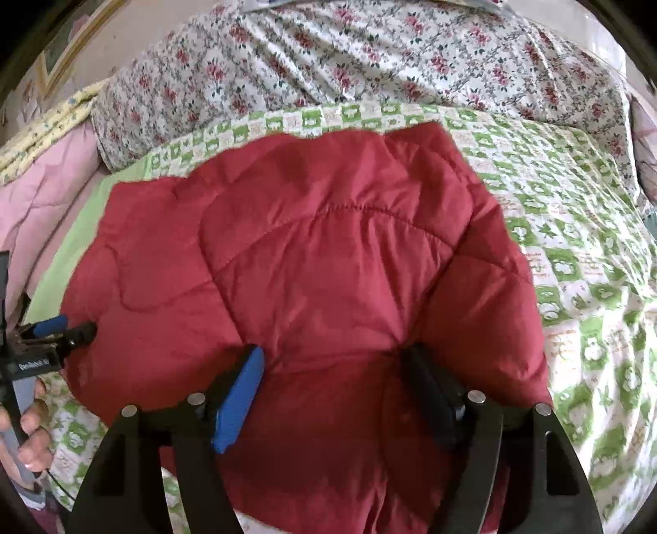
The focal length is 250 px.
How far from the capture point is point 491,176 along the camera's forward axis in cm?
27.4

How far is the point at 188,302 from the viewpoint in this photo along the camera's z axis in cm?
12.2

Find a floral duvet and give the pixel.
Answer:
[370,62]

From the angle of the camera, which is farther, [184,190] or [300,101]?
[300,101]

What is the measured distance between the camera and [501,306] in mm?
93

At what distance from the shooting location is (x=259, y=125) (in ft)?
1.479

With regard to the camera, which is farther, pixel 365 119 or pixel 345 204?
pixel 365 119

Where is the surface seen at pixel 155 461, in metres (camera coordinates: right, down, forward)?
(-0.057, 0.058, 0.050)

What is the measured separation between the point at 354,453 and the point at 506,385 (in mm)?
65

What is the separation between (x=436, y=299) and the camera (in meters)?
0.114

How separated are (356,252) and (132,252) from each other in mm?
189

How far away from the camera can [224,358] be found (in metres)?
0.111

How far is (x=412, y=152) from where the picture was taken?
6.78 inches

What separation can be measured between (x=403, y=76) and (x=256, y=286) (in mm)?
509

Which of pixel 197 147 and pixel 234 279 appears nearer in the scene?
pixel 234 279

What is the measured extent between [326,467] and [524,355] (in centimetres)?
9.0

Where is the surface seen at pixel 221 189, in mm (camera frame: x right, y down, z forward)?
(-95, -79, 191)

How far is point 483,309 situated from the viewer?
9.7 centimetres
